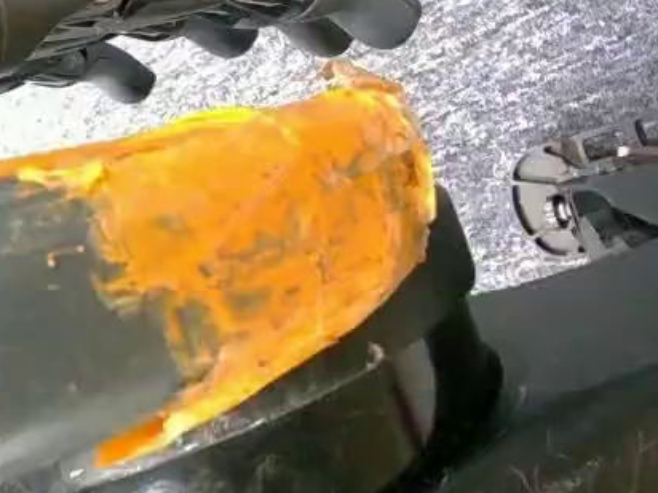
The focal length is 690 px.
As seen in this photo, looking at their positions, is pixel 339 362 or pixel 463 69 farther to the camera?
pixel 463 69

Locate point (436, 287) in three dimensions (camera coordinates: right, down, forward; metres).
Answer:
(0.015, 0.006, 0.103)

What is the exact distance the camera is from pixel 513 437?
0.10m

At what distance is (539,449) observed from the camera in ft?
0.33

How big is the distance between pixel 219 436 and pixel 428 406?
0.03 meters

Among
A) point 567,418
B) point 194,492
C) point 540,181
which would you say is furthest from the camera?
point 540,181

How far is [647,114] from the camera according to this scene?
0.53 meters

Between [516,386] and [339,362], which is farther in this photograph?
[516,386]

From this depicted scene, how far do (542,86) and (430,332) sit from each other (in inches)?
20.13

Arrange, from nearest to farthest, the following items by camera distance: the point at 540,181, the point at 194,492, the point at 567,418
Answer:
the point at 194,492 → the point at 567,418 → the point at 540,181

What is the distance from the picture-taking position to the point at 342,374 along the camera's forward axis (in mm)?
89

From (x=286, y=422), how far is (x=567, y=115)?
52.9 centimetres

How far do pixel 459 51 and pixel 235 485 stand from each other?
0.56 meters

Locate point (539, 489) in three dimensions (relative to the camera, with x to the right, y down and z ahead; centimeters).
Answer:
(2.8, 3.3, 9.6)

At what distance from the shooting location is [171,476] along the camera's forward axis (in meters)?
0.08

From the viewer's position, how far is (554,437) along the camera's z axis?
10.1 cm

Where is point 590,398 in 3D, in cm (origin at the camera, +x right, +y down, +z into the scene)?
(3.9, 2.3, 10.9)

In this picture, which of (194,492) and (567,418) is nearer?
(194,492)

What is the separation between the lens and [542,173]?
575 mm

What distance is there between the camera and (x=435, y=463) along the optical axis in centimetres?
9.9

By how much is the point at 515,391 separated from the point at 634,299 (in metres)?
0.05

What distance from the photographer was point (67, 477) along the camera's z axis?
0.08 m

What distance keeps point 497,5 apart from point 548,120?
0.10 m
